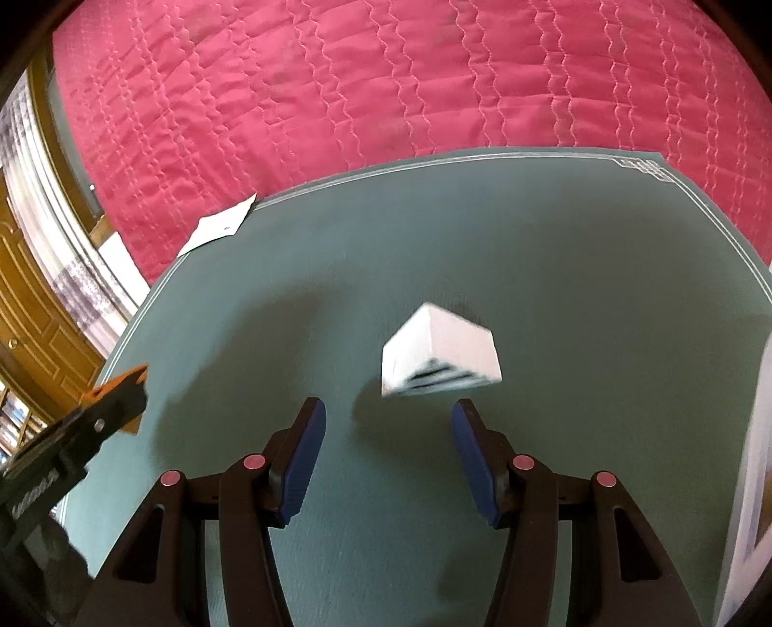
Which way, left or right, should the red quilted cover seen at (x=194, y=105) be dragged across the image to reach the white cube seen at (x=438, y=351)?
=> right
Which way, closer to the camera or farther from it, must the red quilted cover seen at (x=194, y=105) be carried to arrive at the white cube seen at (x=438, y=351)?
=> closer
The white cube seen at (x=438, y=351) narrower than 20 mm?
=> no
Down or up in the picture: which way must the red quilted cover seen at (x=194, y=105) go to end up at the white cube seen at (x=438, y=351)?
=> down
